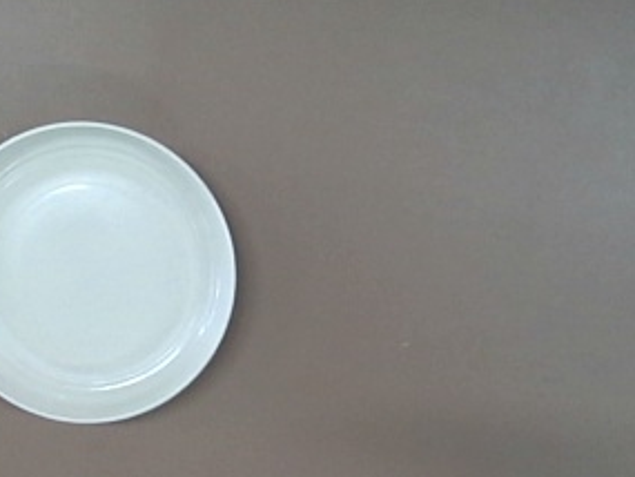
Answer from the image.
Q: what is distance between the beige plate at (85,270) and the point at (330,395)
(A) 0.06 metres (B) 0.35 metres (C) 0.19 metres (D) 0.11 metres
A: (C) 0.19 metres
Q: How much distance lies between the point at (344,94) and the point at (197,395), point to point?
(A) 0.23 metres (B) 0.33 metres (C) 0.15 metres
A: (A) 0.23 metres
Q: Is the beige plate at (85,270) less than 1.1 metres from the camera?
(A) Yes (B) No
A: (A) Yes
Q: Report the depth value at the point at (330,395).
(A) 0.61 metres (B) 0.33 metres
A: (A) 0.61 metres
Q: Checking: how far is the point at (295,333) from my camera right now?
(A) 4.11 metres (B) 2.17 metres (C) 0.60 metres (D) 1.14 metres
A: (C) 0.60 metres
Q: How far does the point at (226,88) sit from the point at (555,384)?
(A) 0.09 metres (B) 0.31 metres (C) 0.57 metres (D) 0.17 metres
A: (B) 0.31 metres
